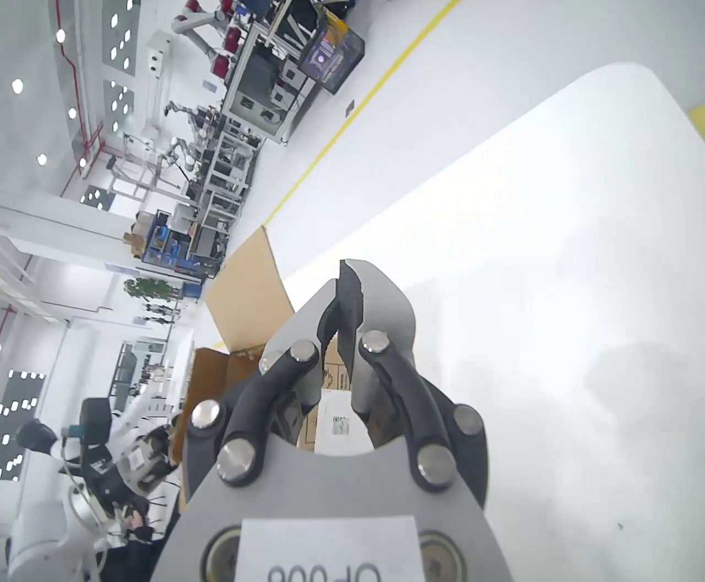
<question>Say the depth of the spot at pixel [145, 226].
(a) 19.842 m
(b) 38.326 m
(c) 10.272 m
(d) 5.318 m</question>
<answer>d</answer>
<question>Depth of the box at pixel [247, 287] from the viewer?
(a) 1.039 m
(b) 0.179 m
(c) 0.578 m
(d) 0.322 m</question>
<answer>d</answer>
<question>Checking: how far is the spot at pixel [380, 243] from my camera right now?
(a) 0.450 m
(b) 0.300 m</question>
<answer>a</answer>
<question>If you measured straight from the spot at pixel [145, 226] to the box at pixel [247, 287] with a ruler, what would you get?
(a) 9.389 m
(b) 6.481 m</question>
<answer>b</answer>
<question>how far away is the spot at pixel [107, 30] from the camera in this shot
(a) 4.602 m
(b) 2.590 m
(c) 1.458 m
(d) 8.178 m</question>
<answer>a</answer>
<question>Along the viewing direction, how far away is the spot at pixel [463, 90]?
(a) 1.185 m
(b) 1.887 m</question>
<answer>a</answer>
